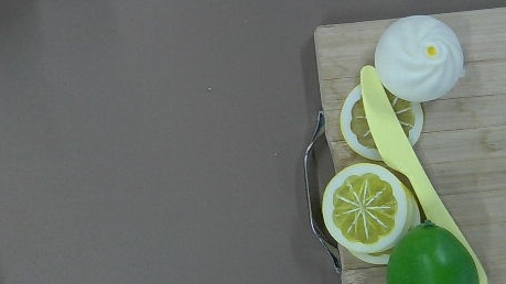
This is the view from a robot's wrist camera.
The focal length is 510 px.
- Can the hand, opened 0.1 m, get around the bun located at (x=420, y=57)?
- Yes
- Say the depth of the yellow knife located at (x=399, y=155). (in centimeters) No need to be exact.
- 36 cm
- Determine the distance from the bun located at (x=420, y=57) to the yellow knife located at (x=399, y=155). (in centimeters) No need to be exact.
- 7 cm
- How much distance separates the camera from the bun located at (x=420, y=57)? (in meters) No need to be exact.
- 0.33 m
